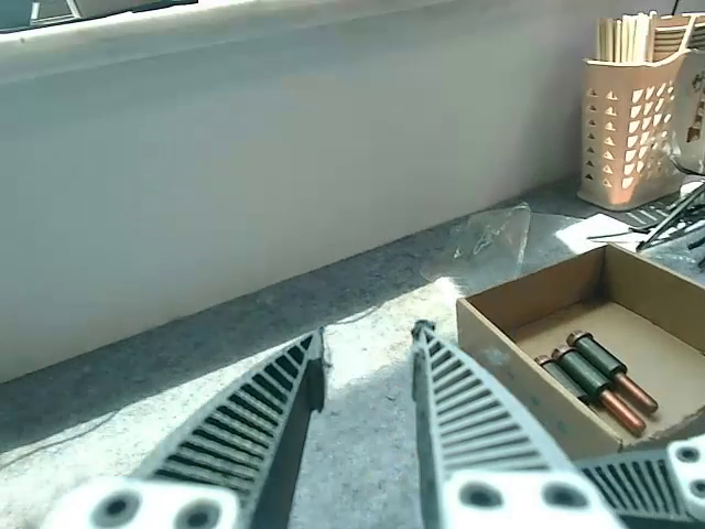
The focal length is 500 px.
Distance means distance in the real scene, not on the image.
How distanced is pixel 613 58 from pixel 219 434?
64.1cm

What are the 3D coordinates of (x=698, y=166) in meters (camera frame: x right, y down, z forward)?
(0.411, -0.115, 0.590)

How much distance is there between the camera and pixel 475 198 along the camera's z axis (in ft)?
2.016

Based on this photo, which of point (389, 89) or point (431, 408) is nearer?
point (431, 408)

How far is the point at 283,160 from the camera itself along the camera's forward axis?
0.489 metres

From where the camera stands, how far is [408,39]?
0.495 m

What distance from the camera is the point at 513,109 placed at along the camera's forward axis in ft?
1.923

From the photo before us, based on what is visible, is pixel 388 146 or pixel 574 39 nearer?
pixel 388 146

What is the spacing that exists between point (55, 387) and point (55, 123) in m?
0.225

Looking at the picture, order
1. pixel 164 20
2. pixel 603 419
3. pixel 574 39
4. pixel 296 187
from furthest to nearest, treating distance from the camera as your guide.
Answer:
pixel 574 39, pixel 296 187, pixel 164 20, pixel 603 419

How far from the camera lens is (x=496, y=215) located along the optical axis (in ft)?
1.821

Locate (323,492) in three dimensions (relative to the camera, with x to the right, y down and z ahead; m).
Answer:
(-0.018, 0.142, 0.310)

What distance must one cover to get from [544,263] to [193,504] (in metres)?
0.472

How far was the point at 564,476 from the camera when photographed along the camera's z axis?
7.6 cm

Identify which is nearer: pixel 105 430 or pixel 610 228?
pixel 105 430

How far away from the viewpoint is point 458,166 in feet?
1.916

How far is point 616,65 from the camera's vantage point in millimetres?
512

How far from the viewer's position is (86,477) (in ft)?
1.136

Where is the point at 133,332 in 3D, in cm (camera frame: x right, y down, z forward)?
(-21.7, 6.8, 49.3)

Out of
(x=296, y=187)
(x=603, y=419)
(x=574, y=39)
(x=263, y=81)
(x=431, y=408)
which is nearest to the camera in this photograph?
(x=431, y=408)

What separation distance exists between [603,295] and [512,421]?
1.301ft

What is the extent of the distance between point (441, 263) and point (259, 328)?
0.199 metres

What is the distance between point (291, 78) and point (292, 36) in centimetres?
3.5
